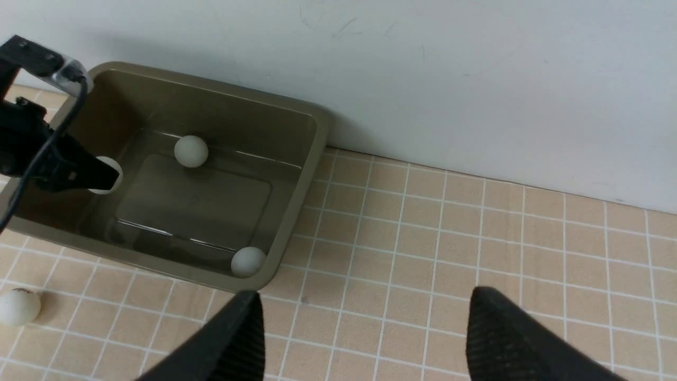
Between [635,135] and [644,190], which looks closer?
[635,135]

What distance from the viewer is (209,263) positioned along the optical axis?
1.823 feet

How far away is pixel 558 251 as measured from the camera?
1.817ft

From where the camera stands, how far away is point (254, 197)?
0.596m

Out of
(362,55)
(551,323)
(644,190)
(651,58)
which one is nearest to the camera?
(651,58)

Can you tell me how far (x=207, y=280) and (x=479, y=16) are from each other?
338 millimetres

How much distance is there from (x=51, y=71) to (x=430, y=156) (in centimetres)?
40.4

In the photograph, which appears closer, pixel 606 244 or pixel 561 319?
pixel 561 319

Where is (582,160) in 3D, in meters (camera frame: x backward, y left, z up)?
(-0.535, -0.260, 0.043)

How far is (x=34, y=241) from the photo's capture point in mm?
572

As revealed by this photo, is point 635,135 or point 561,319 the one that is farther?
point 561,319

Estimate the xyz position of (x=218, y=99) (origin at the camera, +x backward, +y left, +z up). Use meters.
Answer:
(-0.567, 0.153, 0.117)

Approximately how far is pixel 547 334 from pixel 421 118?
466 mm

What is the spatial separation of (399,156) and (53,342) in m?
0.445

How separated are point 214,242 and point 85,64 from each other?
0.942ft

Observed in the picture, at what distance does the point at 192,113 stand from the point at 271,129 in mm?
105

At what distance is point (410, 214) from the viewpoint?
1.903 ft

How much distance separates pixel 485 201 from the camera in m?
0.586

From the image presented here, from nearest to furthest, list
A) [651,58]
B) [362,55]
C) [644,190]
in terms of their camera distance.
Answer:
1. [651,58]
2. [362,55]
3. [644,190]

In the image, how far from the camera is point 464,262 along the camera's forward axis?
550mm

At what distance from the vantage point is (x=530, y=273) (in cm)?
54.3

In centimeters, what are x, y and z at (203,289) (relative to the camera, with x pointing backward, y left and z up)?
(-54.0, 16.3, -10.2)

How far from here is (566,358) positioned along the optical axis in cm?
8.2
